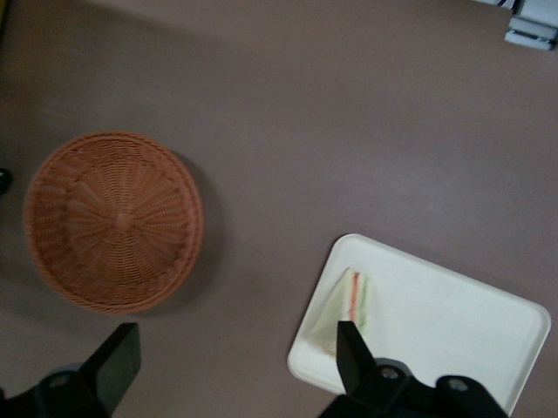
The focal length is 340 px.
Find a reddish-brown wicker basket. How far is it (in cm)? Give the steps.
Location: (115, 217)
Edges: (113, 131), (113, 313)
Apparent size = 313 - 131 = 182 px
Actual size ≈ 29.0 cm
Depth = focal length * actual size / apparent size = 340 * 29.0 / 182 = 54.2 cm
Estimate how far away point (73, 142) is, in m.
0.538
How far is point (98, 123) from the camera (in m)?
0.590
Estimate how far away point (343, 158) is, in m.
0.568
